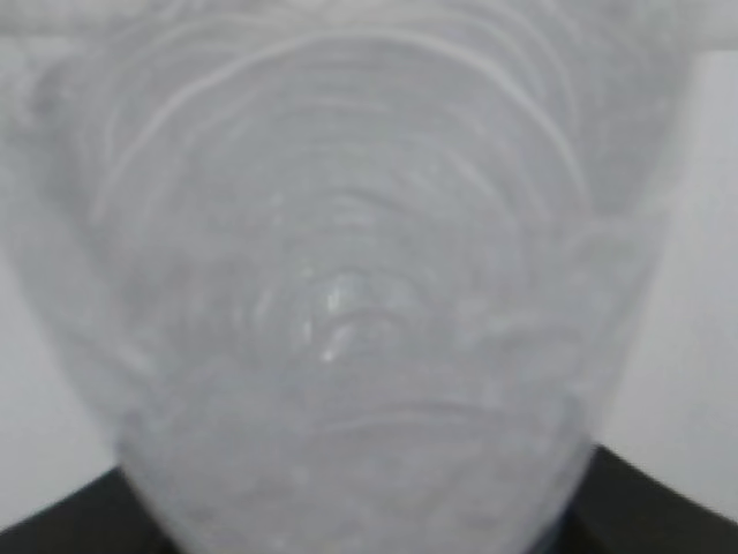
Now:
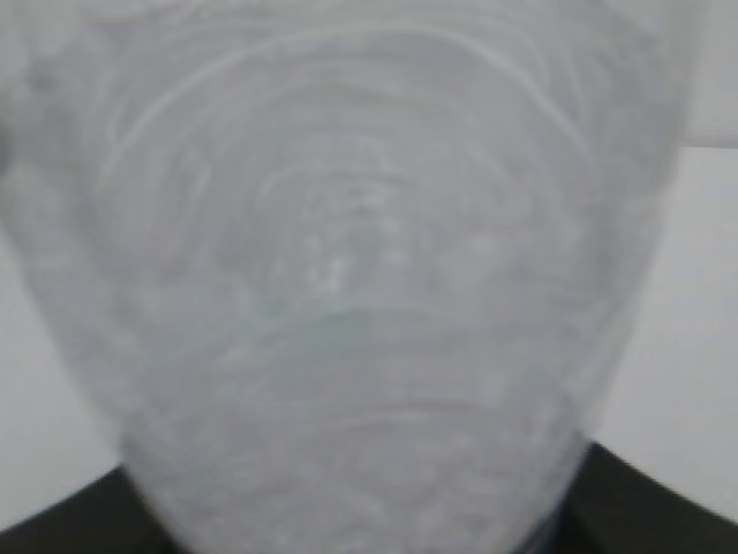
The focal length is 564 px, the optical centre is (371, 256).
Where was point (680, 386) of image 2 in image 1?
out of view
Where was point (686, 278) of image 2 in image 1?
out of view
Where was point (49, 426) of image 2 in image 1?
[23, 379]
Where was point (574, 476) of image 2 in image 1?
on the gripper
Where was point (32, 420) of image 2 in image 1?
[5, 371]
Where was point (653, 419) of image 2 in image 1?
out of view
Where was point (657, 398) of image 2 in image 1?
out of view
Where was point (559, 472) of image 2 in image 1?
on the gripper
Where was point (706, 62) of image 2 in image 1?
out of view
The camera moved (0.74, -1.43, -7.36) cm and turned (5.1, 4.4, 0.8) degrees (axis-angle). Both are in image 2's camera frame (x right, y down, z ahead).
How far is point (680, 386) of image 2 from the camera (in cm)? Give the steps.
Same point in image 1: out of view, so can't triangulate
Estimated depth: about 27.7 cm
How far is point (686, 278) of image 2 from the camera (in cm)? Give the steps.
Same point in image 1: out of view, so can't triangulate
Estimated depth: about 33.4 cm
